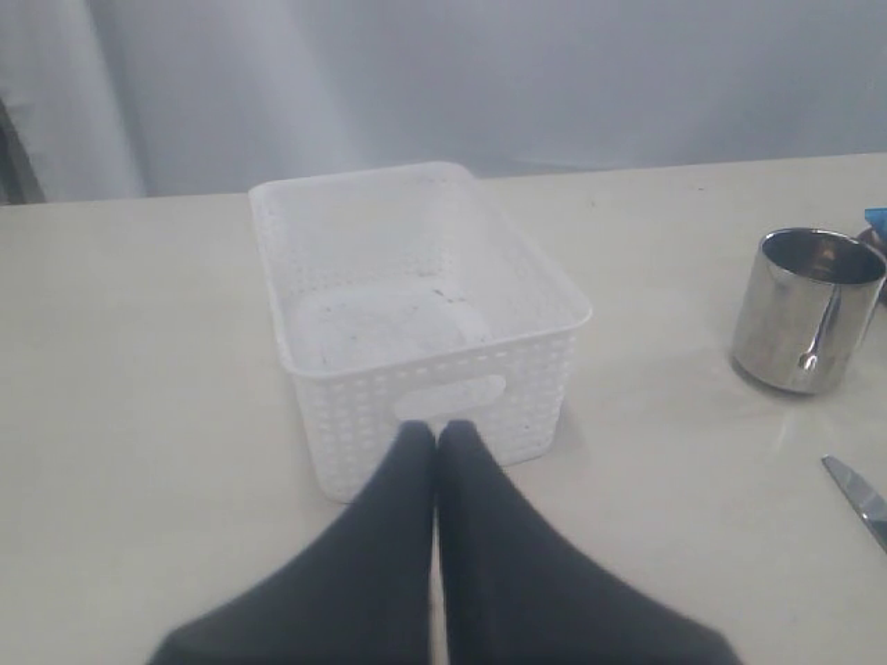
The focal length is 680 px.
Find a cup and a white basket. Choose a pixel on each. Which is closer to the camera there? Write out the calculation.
Cup: pixel (807, 312), depth ≈ 37.1 cm
White basket: pixel (417, 306), depth ≈ 48.8 cm
Comparison: 37.1 < 48.8
Closer to the camera: cup
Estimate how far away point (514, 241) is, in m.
0.394
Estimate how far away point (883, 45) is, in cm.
86.9
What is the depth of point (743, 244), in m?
0.570
